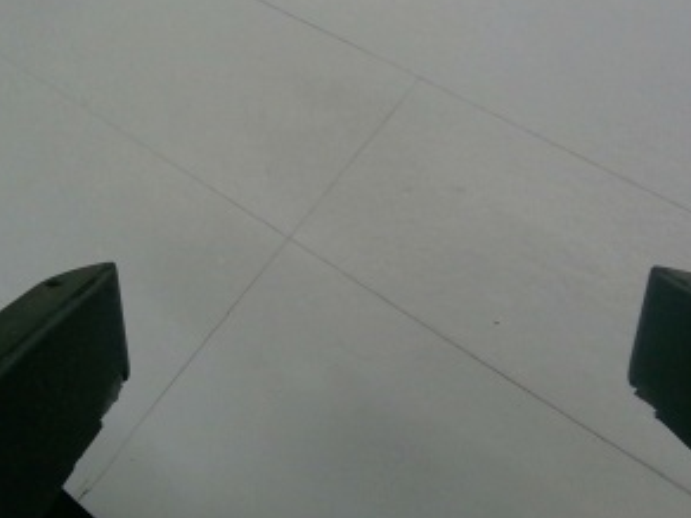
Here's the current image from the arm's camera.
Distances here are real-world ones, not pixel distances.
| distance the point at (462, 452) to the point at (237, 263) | 100 mm |
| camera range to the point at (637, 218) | 195 mm |
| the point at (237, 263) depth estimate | 189 mm |
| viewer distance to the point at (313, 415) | 168 mm |
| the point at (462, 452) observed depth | 163 mm |
